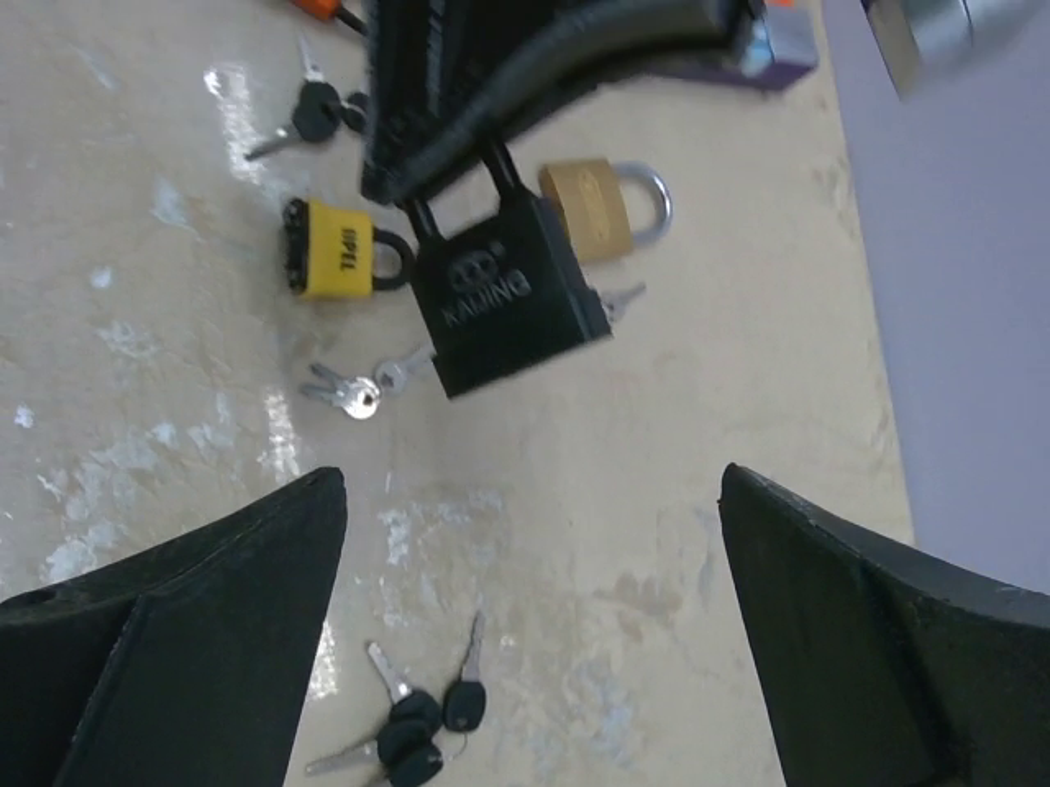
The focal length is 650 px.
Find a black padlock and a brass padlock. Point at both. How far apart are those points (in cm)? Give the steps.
Black padlock: pixel (504, 299), depth ≈ 19.3 cm
Brass padlock: pixel (581, 187), depth ≈ 41.8 cm
Difference across the image ≈ 11.5 cm
Depth difference = 41.8 - 19.3 = 22.5 cm
Total distance = sqrt(difference across the image^2 + depth difference^2) = sqrt(11.5^2 + 22.5^2) = 25.3 cm
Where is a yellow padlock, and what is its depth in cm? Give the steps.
Position in the image: (330, 254)
Edges: (348, 210), (351, 297)
Size in the image = sqrt((351 - 348)^2 + (297 - 210)^2) = 87 px
Actual size ≈ 4.4 cm
Distance from the camera = focal length * actual size / size in the image = 650 * 4.4 / 87 = 32.9 cm
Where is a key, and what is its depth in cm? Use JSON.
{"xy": [465, 697], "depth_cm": 35.9}
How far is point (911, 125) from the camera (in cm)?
54.5
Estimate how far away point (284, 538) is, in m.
0.11
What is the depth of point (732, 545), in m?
0.14
